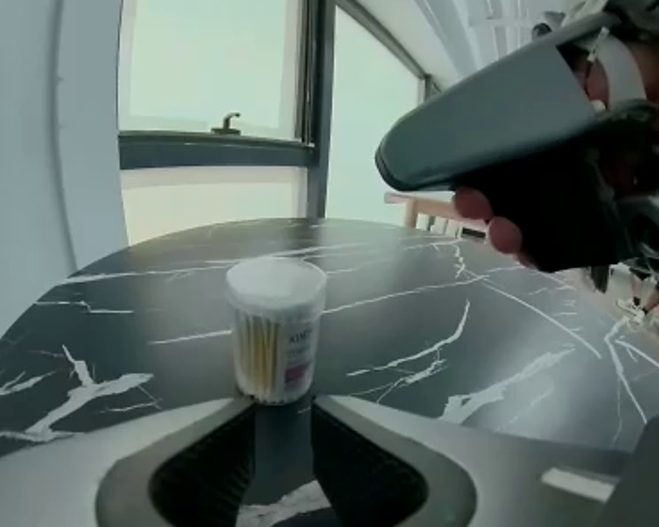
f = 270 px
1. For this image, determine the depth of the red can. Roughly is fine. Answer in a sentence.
I can't spot any red can.
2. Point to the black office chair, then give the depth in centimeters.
No black office chair in view, so I can't say.
3. Locate the container with one point.
(275, 331)
4. What depth does the camera see the surface at (93, 193) at? Roughly is fine. Tell me briefly.
Depth: 31 centimetres.
